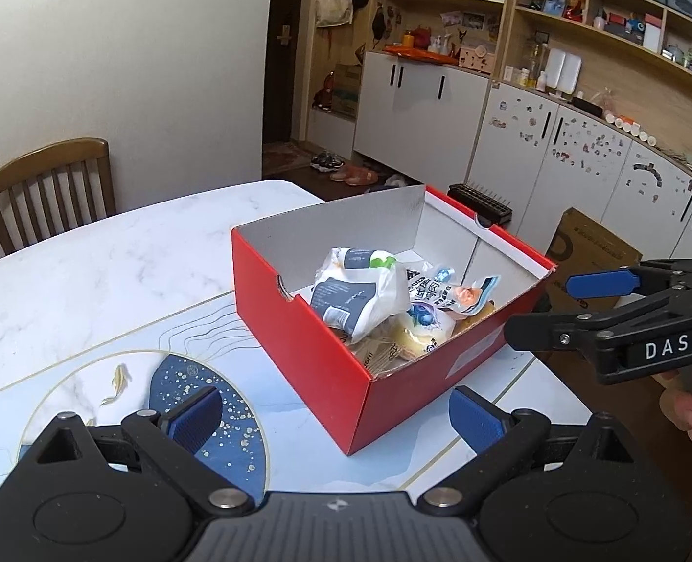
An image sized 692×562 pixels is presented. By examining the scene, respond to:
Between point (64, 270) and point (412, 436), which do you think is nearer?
point (412, 436)

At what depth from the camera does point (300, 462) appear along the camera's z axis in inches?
10.72

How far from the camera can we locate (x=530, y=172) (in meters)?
1.707

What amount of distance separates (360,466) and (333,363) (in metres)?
0.103

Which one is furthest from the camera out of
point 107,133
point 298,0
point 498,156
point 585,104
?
point 298,0

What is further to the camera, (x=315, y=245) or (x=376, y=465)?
(x=315, y=245)

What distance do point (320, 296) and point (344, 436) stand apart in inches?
5.20

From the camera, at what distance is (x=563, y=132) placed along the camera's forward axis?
1.485 meters

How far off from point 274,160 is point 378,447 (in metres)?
2.832

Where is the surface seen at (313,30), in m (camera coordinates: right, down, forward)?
(-0.248, -2.088, 2.514)

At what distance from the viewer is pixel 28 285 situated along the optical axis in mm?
380

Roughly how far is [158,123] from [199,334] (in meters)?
1.008

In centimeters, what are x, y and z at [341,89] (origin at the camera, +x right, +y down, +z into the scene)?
(-2.8, -149.9, 259.4)

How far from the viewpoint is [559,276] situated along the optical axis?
1.595 metres

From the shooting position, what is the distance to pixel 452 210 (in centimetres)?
46.1

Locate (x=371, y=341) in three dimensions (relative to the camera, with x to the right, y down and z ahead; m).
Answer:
(0.024, 0.056, 0.334)

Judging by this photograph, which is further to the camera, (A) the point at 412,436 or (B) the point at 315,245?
(B) the point at 315,245

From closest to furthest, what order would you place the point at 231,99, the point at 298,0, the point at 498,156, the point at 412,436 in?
1. the point at 412,436
2. the point at 231,99
3. the point at 498,156
4. the point at 298,0

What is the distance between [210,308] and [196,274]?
2.71 inches

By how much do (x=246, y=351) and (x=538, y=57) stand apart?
222.6cm

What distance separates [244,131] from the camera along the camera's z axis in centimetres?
127.8

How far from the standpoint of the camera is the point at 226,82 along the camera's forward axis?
43.75 inches

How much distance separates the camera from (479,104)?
1.788 meters
